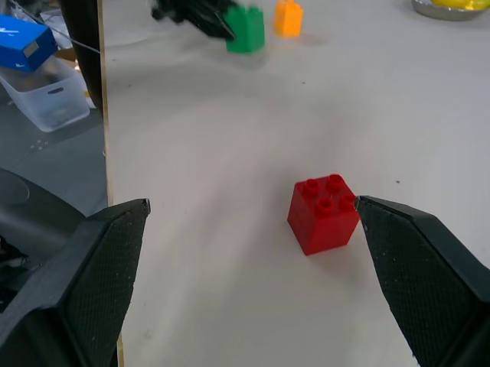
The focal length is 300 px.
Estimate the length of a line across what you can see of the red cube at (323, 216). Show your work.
Actual size ≈ 4.4 cm
Opposite edges: (313, 179), (332, 247)
Apparent size = √((332 - 313)² + (247 - 179)²) = 71 px
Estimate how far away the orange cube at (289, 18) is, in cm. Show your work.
Actual size ≈ 3.8 cm
Opposite edges: (275, 17), (302, 20)
Apparent size = √((302 - 275)² + (20 - 17)²) = 27 px
Distance = focal length × actual size / apparent size = 300 × 3.8 / 27 = 42.2 cm
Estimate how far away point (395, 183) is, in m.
0.23
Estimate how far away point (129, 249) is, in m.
0.08
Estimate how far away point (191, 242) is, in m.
0.19
